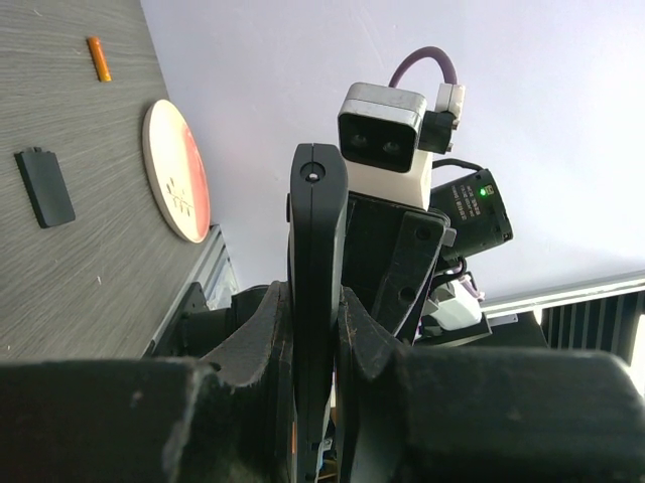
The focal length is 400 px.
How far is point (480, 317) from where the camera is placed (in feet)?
1.681

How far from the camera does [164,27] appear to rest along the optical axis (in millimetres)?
613

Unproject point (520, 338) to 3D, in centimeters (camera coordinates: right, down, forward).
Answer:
(48.4, 23.4, 96.6)

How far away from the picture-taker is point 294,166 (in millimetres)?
93

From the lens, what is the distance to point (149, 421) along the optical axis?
3.1cm

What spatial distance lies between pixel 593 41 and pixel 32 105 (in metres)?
0.799

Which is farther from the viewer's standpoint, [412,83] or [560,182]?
[560,182]

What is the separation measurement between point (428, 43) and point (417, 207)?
0.544m

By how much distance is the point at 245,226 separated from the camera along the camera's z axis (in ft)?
2.523

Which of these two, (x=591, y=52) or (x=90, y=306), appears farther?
(x=591, y=52)

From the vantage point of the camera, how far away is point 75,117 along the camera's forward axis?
357mm

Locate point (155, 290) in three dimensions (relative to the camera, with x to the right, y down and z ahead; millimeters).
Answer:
(-194, 54, 455)

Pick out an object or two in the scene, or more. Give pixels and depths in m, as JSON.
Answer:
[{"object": "remote control", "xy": [317, 252], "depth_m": 0.091}, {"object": "orange battery", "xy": [98, 58], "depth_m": 0.407}]

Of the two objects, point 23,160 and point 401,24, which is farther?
point 401,24

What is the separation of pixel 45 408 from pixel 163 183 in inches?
20.56

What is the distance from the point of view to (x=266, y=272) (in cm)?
81.4

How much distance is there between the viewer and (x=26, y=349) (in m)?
0.257

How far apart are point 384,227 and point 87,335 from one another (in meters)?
0.262
